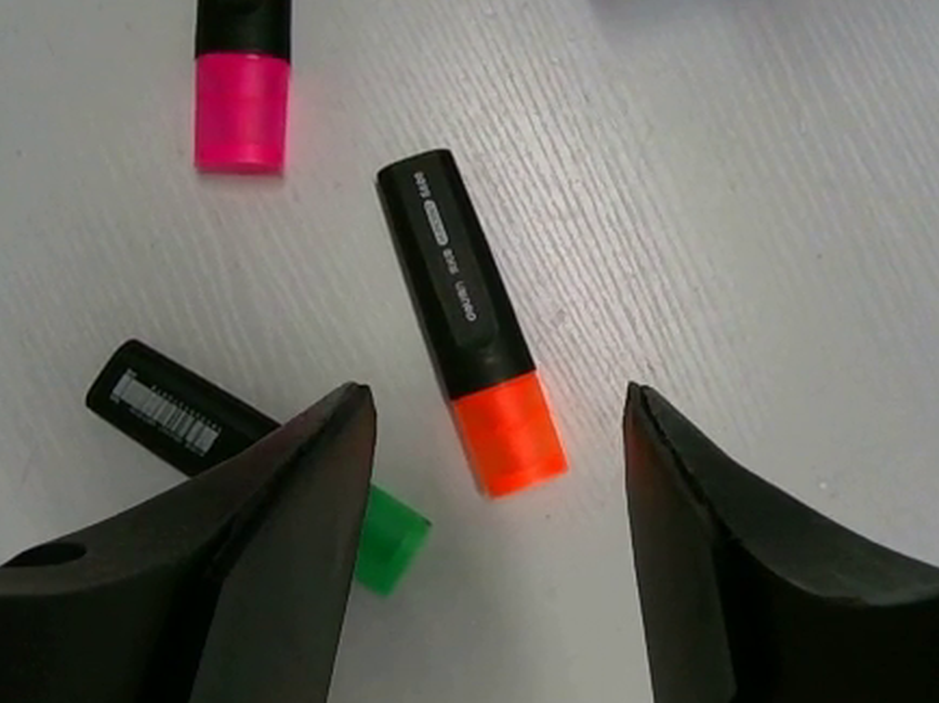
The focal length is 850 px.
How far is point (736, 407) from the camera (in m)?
0.28
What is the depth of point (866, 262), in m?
0.28
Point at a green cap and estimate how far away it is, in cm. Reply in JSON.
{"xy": [394, 528], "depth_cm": 24.7}
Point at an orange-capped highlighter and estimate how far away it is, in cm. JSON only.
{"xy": [485, 366], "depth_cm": 25.1}
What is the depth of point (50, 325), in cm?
25.1
